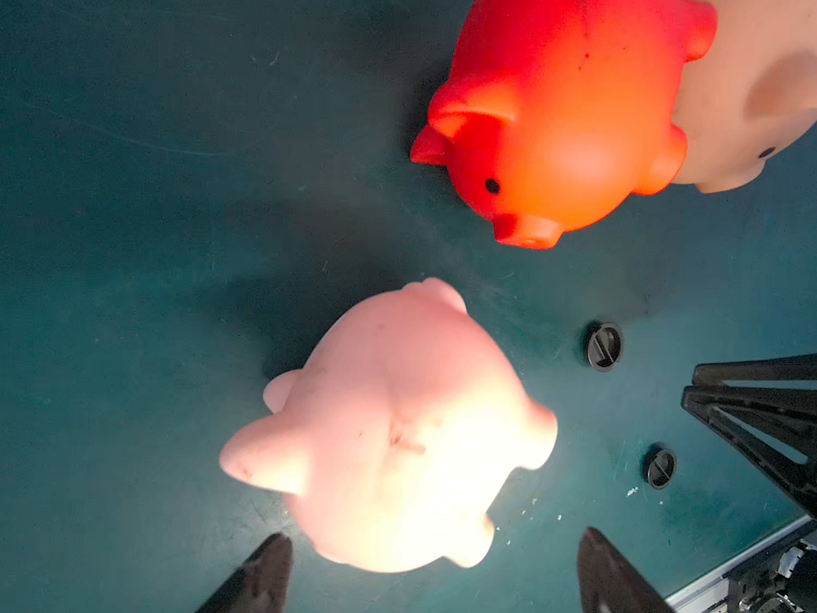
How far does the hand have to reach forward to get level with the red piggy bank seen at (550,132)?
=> Approximately 93 millimeters.
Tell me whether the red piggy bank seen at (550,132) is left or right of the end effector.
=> Right.
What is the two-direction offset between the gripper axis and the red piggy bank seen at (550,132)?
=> Right by 45 millimeters, up by 82 millimeters.
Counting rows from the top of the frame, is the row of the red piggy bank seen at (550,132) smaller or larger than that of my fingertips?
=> Smaller.
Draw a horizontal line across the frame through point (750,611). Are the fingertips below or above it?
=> Above.
